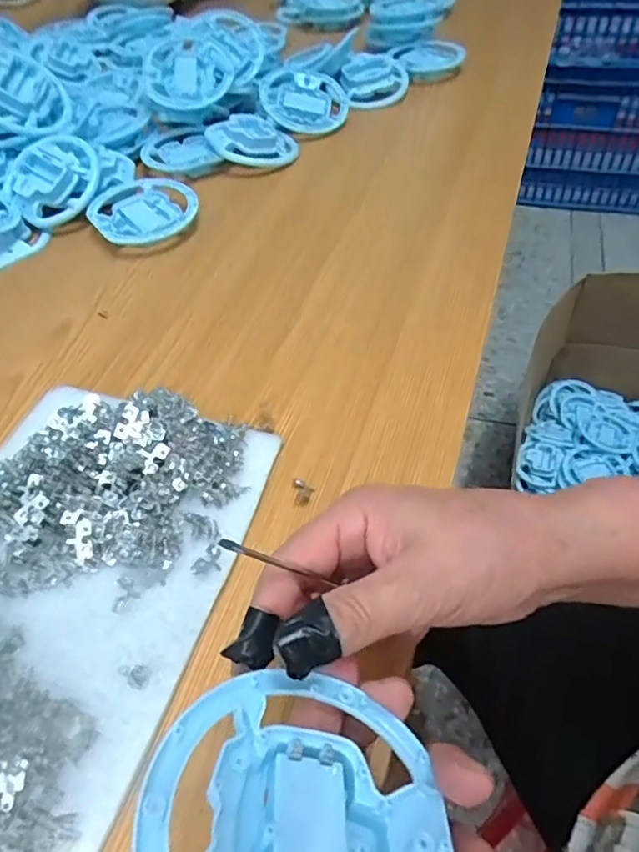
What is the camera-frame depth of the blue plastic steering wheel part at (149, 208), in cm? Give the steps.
Edge pixels: (92, 226), (197, 194)
Physical span across the line of sight ~ 10.7 cm
Span in the image = sqrt((197 - 92)**2 + (226 - 194)**2) = 110 px
Focal length ~ 580 px
Distance = focal length * physical span / span in the image = 580 * 10.7 / 110 = 56.4 cm
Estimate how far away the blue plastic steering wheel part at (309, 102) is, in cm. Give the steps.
Edge pixels: (258, 101), (349, 101)
Physical span across the line of sight ~ 10.6 cm
Span in the image = 349 - 258 = 91 px
Distance = focal length * physical span / span in the image = 580 * 10.6 / 91 = 67.6 cm
